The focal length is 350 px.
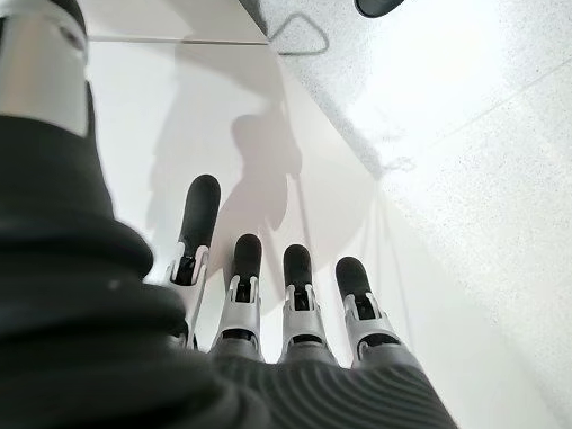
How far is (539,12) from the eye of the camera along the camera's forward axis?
1.781 ft

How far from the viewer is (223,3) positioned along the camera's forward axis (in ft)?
1.357

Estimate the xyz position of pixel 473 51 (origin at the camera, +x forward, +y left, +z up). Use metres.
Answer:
(0.571, -0.288, 0.255)

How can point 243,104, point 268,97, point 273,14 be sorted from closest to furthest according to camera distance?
point 243,104, point 268,97, point 273,14

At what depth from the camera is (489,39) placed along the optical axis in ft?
1.847

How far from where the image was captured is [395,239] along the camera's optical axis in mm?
456

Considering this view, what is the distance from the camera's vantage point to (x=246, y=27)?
17.26 inches

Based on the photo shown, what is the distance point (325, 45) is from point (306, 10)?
6.2cm

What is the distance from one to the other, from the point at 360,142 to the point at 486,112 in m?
0.198

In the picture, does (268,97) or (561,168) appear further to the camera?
(561,168)

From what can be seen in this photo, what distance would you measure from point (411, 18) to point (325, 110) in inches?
7.30

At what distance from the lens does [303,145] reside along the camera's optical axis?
36.2 centimetres

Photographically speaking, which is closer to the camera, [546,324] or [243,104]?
[243,104]

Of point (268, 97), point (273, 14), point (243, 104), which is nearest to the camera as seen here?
point (243, 104)

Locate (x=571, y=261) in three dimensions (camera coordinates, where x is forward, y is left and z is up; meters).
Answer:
(0.707, -0.508, -0.081)

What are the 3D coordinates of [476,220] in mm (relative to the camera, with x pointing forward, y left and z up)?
(691, -344, -7)

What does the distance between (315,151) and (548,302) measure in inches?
24.60

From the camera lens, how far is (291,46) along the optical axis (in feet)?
1.941

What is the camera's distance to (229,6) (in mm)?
428

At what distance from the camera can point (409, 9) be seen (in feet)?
1.817

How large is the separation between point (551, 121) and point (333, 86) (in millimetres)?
343

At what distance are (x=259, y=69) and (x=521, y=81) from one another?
0.444 metres
